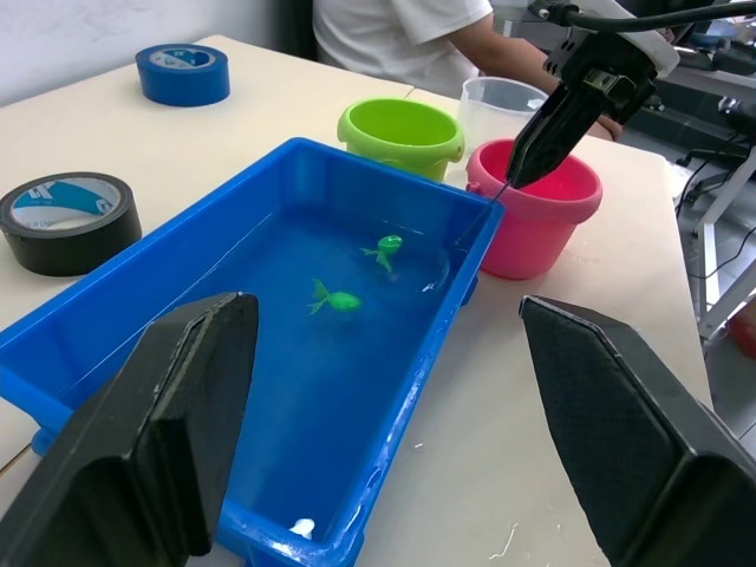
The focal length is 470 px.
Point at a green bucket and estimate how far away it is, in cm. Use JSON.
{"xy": [403, 124], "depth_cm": 45.8}
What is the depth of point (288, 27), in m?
0.980
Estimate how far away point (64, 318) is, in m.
0.224
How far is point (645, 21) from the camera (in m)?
0.221
